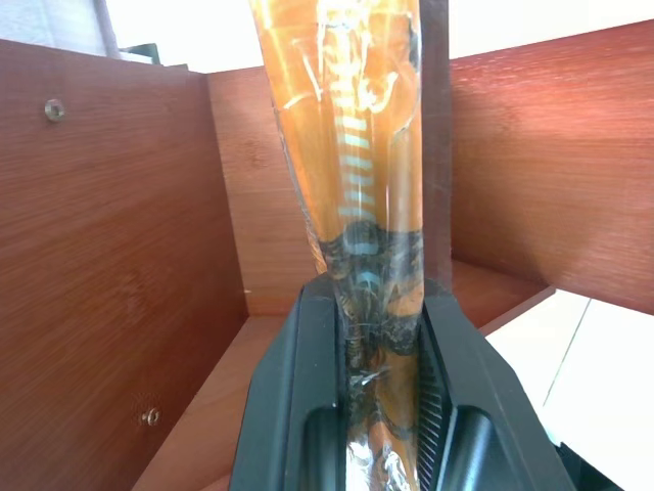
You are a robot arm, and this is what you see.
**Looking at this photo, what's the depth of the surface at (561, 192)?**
27.1 centimeters

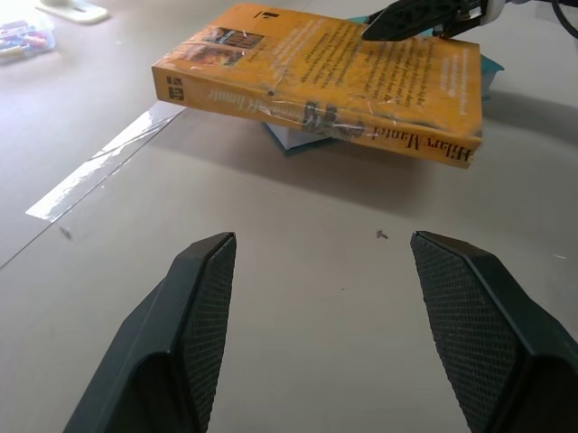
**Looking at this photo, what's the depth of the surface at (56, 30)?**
43.0 centimeters

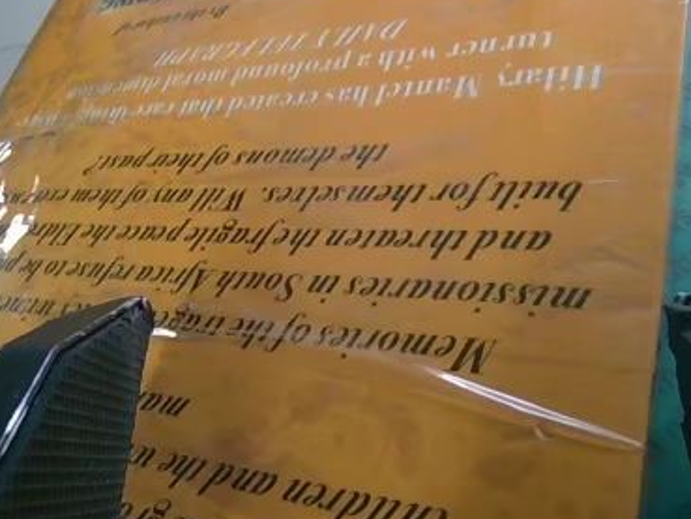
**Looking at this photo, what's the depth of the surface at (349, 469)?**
10.1 centimeters

